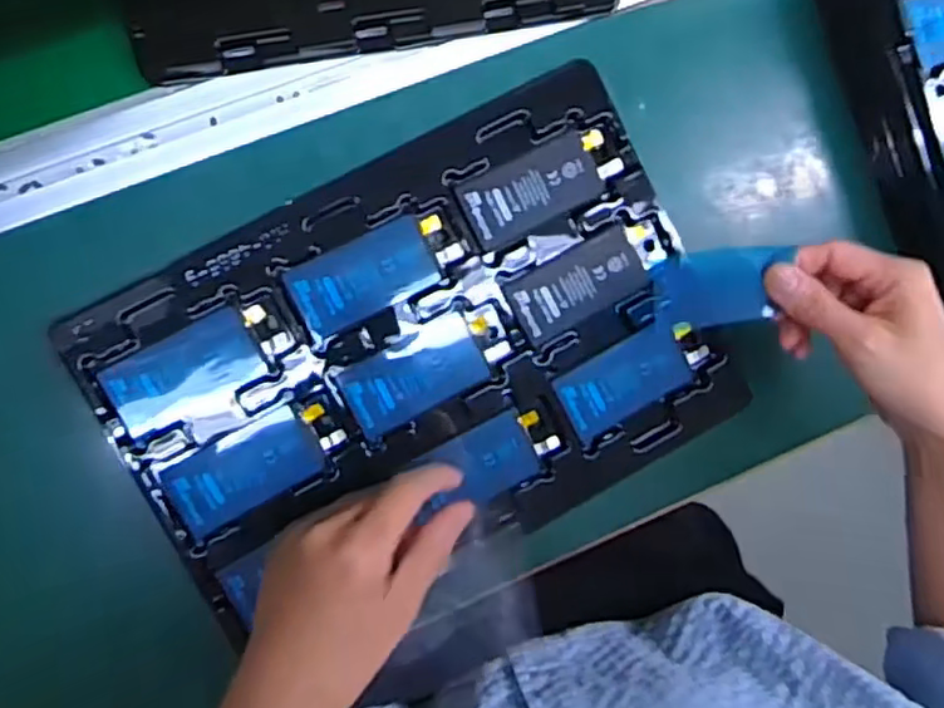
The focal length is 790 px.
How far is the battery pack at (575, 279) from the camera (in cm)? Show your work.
Edges: (515, 318), (636, 252)
Real size: about 8.1 cm
Size in the image = sqrt((636 - 515)^2 + (318 - 252)^2) = 138 px
Depth = focal length * real size / size in the image = 790 * 8.1 / 138 = 46.4 cm
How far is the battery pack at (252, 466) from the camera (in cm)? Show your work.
Edges: (173, 510), (311, 428)
Real size: about 8.8 cm
Size in the image = sqrt((311 - 173)^2 + (510 - 428)^2) = 161 px
Depth = focal length * real size / size in the image = 790 * 8.8 / 161 = 43.2 cm
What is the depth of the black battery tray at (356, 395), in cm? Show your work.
Edges: (144, 497), (677, 233)
Real size: about 34.7 cm
Size in the image = sqrt((677 - 144)^2 + (497 - 233)^2) = 595 px
Depth = focal length * real size / size in the image = 790 * 34.7 / 595 = 46.1 cm
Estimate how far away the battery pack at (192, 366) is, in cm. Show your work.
Edges: (122, 422), (260, 350)
Real size: about 8.5 cm
Size in the image = sqrt((260 - 122)^2 + (422 - 350)^2) = 156 px
Depth = focal length * real size / size in the image = 790 * 8.5 / 156 = 43.0 cm
